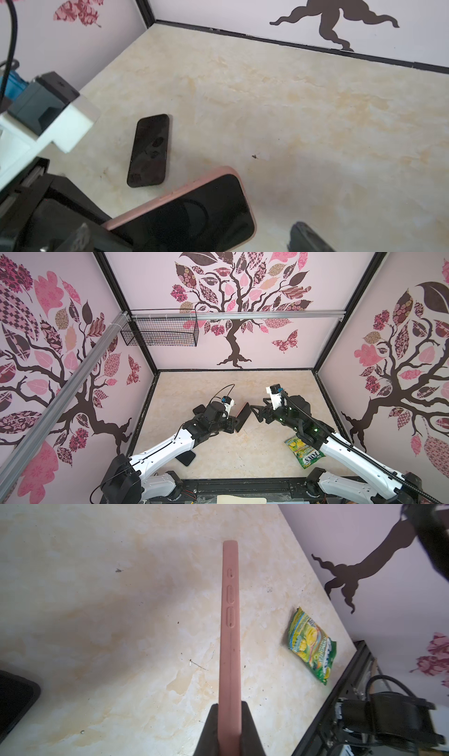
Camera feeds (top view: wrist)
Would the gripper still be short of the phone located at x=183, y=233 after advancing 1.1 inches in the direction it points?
Yes.

